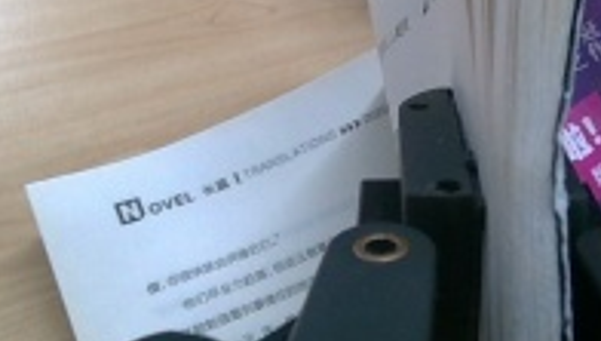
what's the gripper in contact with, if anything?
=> looks like the pages of a thick book or magazine
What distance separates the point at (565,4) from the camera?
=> ~68 millimeters
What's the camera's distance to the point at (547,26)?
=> ~70 millimeters
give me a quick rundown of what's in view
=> A thick book or magazine is open on a light wood surface, with one printed page lying out to the left under a "NOVEL" heading. Black gripper parts are in front, up against the stack of pages. A bit of purple and pink shows at the right edge.
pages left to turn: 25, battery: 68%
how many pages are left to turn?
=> 25 pages
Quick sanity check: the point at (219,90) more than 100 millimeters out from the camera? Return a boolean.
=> True
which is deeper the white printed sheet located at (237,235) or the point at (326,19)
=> The point at (326,19)
